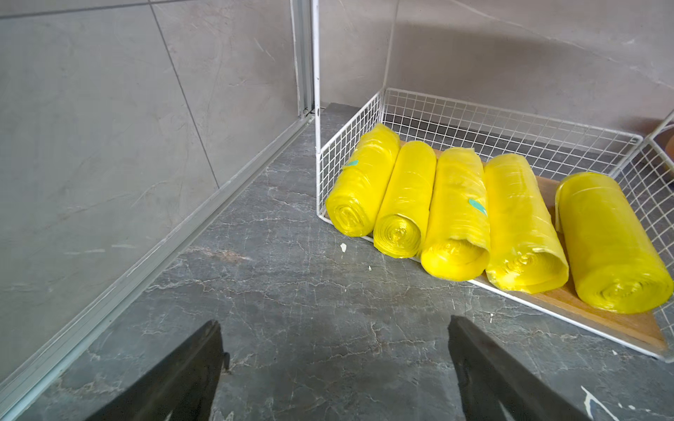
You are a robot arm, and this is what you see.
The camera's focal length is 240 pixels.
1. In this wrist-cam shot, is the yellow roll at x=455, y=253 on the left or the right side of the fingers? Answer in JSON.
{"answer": "right"}
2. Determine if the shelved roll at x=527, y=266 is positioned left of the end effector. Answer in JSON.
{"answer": false}
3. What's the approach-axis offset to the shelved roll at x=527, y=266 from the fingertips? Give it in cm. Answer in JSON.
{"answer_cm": 8.5}
